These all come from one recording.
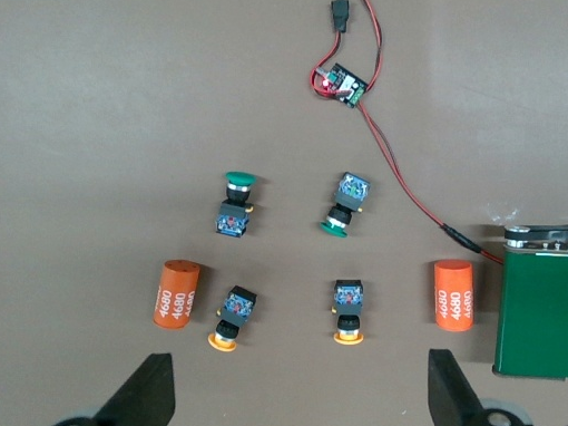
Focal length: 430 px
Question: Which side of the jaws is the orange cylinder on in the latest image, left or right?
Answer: left

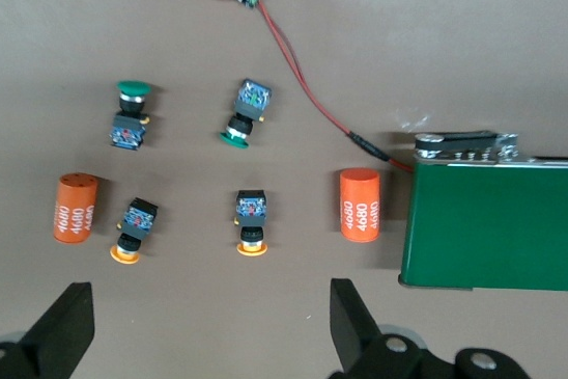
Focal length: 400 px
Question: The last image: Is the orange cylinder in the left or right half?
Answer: left

